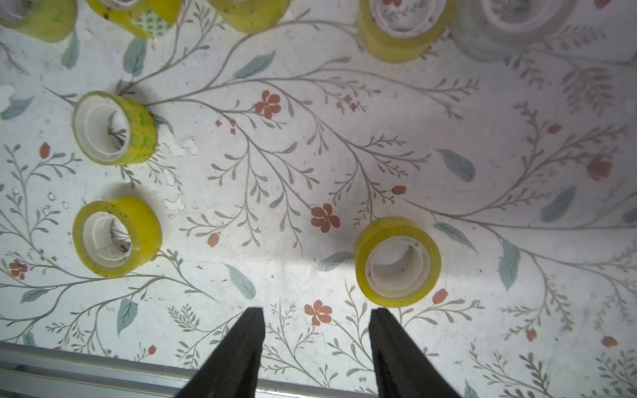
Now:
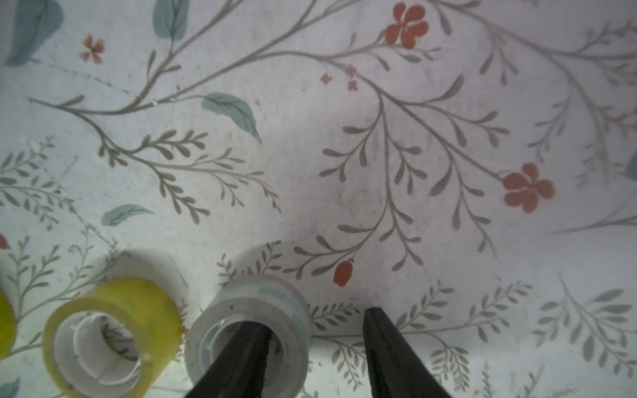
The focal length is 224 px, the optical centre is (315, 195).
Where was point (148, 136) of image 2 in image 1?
out of view
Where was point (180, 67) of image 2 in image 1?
out of view
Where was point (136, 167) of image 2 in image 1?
out of view
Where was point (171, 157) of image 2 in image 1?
out of view
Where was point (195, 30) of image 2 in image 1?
out of view
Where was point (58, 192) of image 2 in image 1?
out of view
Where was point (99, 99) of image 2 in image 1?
out of view
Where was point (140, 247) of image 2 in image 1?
out of view
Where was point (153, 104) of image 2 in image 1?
out of view
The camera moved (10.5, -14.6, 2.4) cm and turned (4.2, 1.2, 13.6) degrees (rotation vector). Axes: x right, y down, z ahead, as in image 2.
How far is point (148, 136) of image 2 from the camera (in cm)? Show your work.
Same point in image 1: out of view, so can't triangulate
Estimated depth ~ 9.4 cm
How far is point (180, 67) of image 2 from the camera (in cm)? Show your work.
Same point in image 1: out of view, so can't triangulate
Estimated depth ~ 9.0 cm
